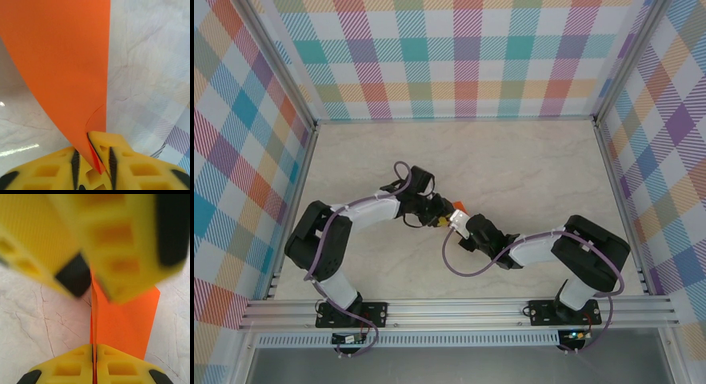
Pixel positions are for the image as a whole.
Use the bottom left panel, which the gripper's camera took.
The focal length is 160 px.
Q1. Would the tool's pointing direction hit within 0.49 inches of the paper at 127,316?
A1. No

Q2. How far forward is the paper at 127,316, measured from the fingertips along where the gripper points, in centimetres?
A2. 5.1

